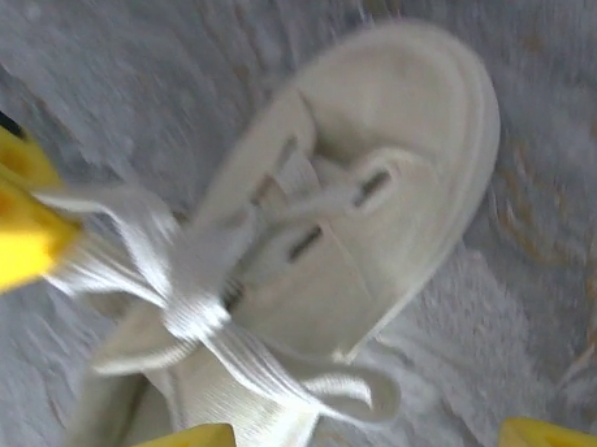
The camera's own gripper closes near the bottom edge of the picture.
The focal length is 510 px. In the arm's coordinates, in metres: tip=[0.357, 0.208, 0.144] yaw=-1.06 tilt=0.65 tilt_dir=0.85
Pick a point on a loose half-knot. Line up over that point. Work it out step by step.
Loose half-knot: pixel (194, 319)
Spot straight below the gripper: (441, 384)
Offset right in the image ≈ -0.062 m
Offset up in the image ≈ 0.027 m
Image right, in the arm's axes = (cos(yaw), sin(yaw)) = (cos(-1.06), sin(-1.06)) = (0.489, -0.872)
Image up, in the arm's axes = (-sin(yaw), cos(yaw)) = (0.872, 0.489)
Move = offset right × image right + offset up × image up = -0.062 × (0.489, -0.872) + 0.027 × (0.872, 0.489) = (-0.007, 0.067) m
Goal = tip + move = (0.357, 0.208) + (-0.007, 0.067) = (0.350, 0.275) m
Distance to move = √((-0.007)² + 0.067²) = 0.067 m
Lined up before the move (within 0.02 m)? 0.067 ≥ 0.02, so no
